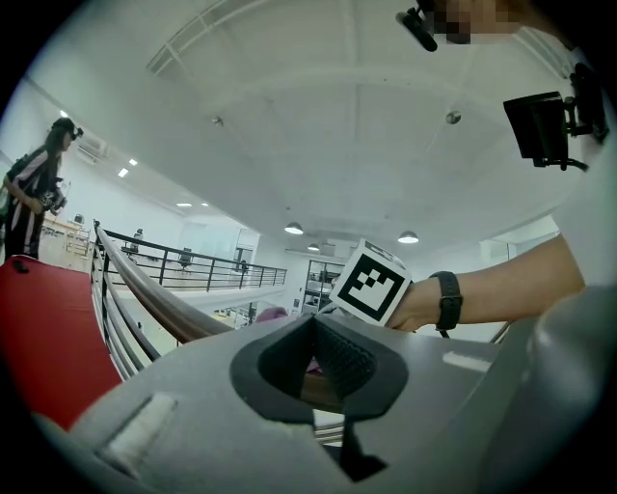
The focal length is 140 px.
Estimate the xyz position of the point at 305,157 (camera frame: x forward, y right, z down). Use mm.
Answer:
(3043, -118, -1952)

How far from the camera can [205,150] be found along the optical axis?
2240 mm

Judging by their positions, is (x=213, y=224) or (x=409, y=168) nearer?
(x=409, y=168)

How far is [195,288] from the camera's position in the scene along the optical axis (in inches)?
112.90

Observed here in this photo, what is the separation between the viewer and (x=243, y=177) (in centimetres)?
343.9

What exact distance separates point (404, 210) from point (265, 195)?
443.1cm

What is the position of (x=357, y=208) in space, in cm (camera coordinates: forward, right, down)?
(456.6, 153.3, -112.2)

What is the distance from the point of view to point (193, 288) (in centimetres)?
281.6

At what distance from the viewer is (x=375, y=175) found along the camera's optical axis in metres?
3.074

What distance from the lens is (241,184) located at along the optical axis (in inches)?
137.02

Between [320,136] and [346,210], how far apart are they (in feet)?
9.069

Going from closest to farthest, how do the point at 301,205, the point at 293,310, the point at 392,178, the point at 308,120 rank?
the point at 308,120 < the point at 392,178 < the point at 301,205 < the point at 293,310

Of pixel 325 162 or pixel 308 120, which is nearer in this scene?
pixel 308 120

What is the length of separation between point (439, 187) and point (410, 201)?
882 mm

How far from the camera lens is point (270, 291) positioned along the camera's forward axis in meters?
5.851

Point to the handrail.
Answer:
(145, 289)

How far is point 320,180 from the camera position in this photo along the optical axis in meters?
3.711

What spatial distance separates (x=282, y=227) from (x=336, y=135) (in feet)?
15.116
